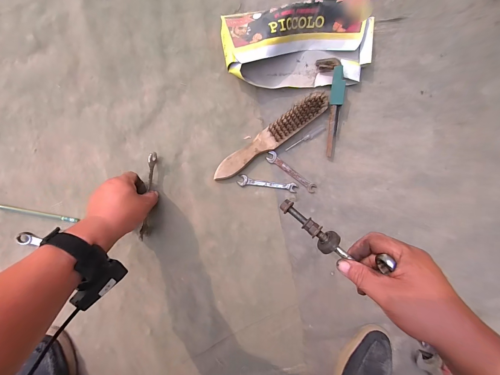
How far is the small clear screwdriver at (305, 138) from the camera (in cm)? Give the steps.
Edge pixels: (286, 151), (325, 126)
Actual span across the view ≈ 9.4 cm
Span in pixels = √((325 − 286)² + (151 − 126)²) = 46 px
Focal length ≈ 250 px
Distance = focal length × actual span / span in pixels = 250 × 9.4 / 46 = 51.1 cm
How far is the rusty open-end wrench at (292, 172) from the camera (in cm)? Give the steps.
Edge pixels: (267, 153), (314, 192)
Actual span across the view ≈ 12.2 cm
Span in pixels = √((314 − 267)² + (192 − 153)²) = 61 px
Distance = focal length × actual span / span in pixels = 250 × 12.2 / 61 = 50.0 cm
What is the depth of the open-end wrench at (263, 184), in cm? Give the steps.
Edge pixels: (237, 181), (295, 191)
Actual span across the view ≈ 11.8 cm
Span in pixels = √((295 − 237)² + (191 − 181)²) = 59 px
Distance = focal length × actual span / span in pixels = 250 × 11.8 / 59 = 50.0 cm
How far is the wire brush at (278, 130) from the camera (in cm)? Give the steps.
Edge pixels: (214, 180), (327, 94)
Actual span across the view ≈ 27.0 cm
Span in pixels = √((327 − 214)² + (180 − 94)²) = 142 px
Distance = focal length × actual span / span in pixels = 250 × 27.0 / 142 = 47.5 cm
